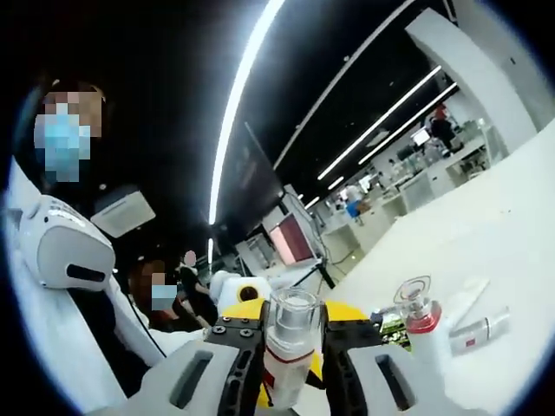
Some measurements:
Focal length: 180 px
How much more distant from the viewpoint is the point at 277,298 than the point at 342,325?

The range offset of the point at 277,298 beyond the point at 342,325 is 0.03m.

Of the point at 368,244 and the point at 191,138, which has the smaller depth?

Of the point at 191,138 and the point at 368,244, the one nearer the lens is the point at 191,138.

The point at 270,84 or the point at 171,203: which one is nearer the camera?

Of the point at 171,203 and the point at 270,84, the one nearer the lens is the point at 270,84.

Give me the depth of the point at 336,230.

From the lens, the point at 336,230 is about 3.85m away.

Taking depth into account, what's the distance between the point at 270,84 and the point at 277,298?

distance from the point at 270,84 to the point at 277,298 is roughly 2.63m

How far is the point at 191,138 away from the point at 342,325?

In the real scene, the point at 191,138 and the point at 342,325 are separated by 2.61m, point to point.

